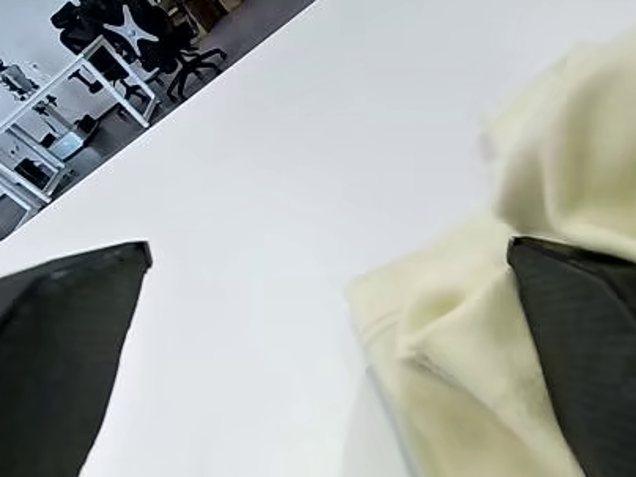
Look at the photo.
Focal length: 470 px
Input: Of the two, the point at 413,356 and the point at 528,170, which one is farther back?
Output: the point at 413,356
Input: Let me know the depth of the point at 3,384.
Output: 61 mm
Input: Work out how far the point at 608,112 is from the camera's viewpoint.
Output: 77 mm
Input: Depth to the point at 633,331, please.
Output: 54 mm
